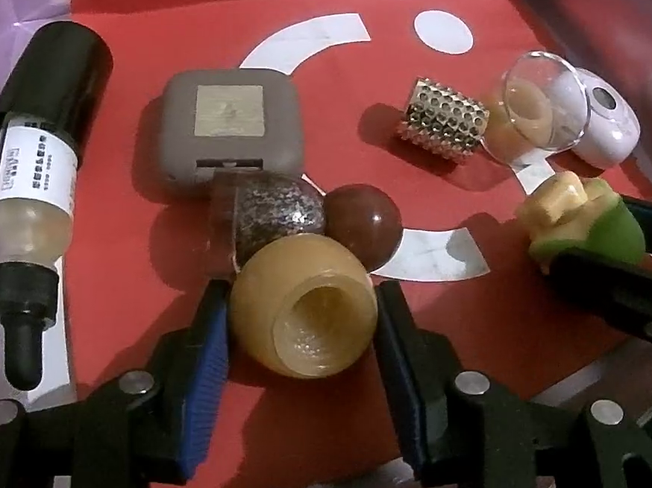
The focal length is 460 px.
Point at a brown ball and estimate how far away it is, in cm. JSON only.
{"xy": [365, 222], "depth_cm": 12.5}
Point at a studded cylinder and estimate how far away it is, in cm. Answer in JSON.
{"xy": [445, 123], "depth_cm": 15.7}
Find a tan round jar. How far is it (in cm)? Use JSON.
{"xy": [302, 311], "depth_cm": 10.8}
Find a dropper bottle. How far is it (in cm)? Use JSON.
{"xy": [39, 179], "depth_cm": 11.6}
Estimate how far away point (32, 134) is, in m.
0.121
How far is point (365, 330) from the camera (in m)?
0.107
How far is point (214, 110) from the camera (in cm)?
14.7
